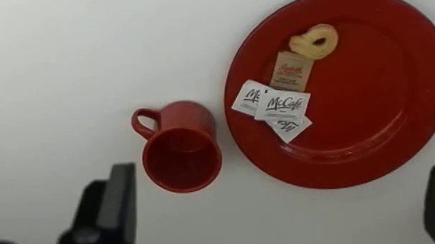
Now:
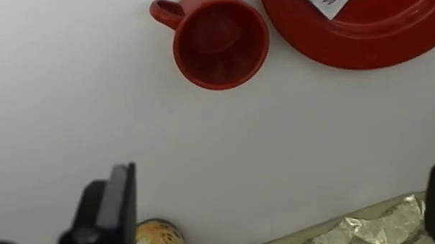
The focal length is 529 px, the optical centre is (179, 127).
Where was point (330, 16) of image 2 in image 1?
[286, 141]
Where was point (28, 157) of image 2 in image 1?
[24, 207]
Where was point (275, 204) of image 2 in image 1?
out of view
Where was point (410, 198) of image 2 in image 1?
out of view
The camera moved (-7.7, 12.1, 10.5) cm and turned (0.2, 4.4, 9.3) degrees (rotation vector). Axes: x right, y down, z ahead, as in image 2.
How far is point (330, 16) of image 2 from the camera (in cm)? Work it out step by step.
In image 1: (286, 141)
Lens distortion: small
Corrected for the turn = (286, 141) rotated by (-0.2, -4.4, -9.3) degrees = (245, 129)
Disparity in y = 129 - 16 = 113 px
Pixels from centre = 129 - 127 = 2 px
Depth = (focal length * move down - pixels from centre * move ahead) / disparity = (529 * 12.1 - 2 * 10.5) / 113 = (6400.9 - 21) / 113 = 6379.9 / 113 = 56.5 cm
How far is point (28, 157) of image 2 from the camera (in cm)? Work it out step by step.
In image 1: (24, 207)
Lens distortion: small
Corrected for the turn = (24, 207) rotated by (-0.2, -4.4, -9.3) degrees = (-5, 239)
Disparity in y = 239 - 157 = 82 px
Pixels from centre = 239 - 127 = 112 px
Depth = (focal length * move down - pixels from centre * move ahead) / disparity = (529 * 12.1 - 112 * 10.5) / 82 = (6400.9 - 1176) / 82 = 5224.9 / 82 = 63.7 cm
